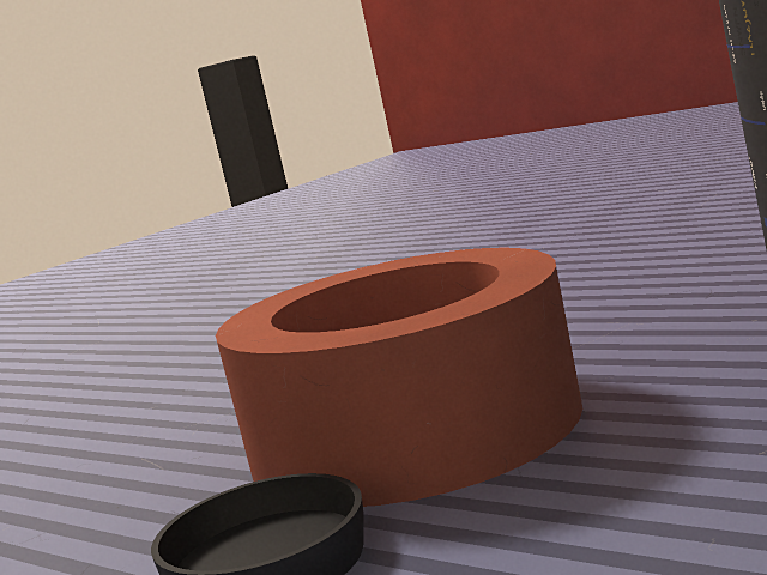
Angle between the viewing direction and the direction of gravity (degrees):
78
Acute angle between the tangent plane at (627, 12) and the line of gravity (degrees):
0
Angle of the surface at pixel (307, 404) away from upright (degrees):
0
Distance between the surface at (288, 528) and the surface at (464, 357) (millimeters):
68
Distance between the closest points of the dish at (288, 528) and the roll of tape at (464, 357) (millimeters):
5
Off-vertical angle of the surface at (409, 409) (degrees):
0
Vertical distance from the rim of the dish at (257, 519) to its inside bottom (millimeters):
10
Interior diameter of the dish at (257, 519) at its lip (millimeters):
53
